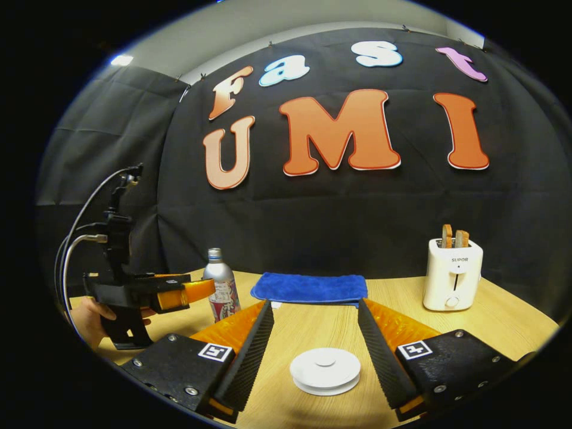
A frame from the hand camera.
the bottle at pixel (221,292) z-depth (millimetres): 304
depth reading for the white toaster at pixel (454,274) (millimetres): 238
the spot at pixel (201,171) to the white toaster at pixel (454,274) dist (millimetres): 954
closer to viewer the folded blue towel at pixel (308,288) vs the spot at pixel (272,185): folded blue towel at pixel (308,288)
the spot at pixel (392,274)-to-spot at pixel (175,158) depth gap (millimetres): 376
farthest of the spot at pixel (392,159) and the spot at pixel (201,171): spot at pixel (201,171)
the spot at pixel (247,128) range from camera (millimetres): 652
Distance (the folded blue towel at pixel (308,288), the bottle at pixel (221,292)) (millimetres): 288
